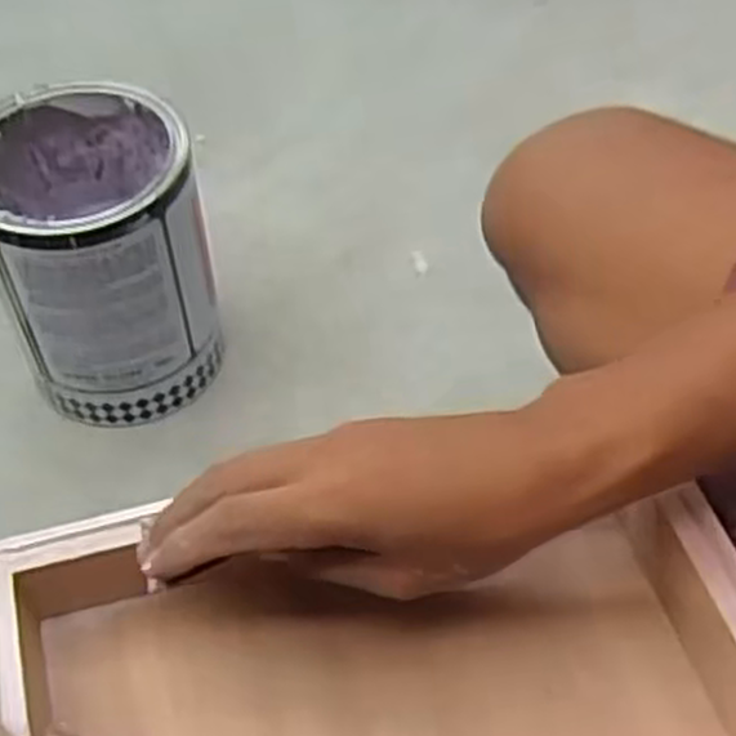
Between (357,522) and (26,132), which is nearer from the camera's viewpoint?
(357,522)

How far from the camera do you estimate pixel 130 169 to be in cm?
81.5

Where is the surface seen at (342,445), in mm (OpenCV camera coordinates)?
(-10, 30, 398)

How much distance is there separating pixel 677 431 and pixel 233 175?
69.8 cm

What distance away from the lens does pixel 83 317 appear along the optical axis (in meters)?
0.729

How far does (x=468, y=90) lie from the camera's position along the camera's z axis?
109.0 centimetres

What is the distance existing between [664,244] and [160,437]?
0.448 meters

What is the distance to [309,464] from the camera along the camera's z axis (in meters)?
0.390

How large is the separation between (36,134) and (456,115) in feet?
1.459

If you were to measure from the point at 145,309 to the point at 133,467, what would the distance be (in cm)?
13.5

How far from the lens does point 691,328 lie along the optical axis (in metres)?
0.402

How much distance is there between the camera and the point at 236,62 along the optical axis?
1157mm

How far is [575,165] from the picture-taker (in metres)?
0.547

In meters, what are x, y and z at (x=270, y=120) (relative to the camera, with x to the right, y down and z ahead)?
(-0.099, -0.245, 1.062)

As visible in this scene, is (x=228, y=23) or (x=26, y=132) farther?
(x=228, y=23)

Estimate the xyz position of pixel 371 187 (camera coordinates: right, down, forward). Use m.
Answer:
(0.003, -0.168, 1.001)

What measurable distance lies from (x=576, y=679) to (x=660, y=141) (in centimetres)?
27.0

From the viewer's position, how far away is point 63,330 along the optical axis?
0.739 meters

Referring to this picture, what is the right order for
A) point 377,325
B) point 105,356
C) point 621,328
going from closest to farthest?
point 621,328 < point 105,356 < point 377,325

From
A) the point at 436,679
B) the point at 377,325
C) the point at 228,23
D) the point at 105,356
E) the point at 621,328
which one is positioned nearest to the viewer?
the point at 436,679

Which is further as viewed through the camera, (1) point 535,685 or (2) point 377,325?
(2) point 377,325

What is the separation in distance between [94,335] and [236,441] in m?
0.144

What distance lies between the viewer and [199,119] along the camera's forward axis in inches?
42.39
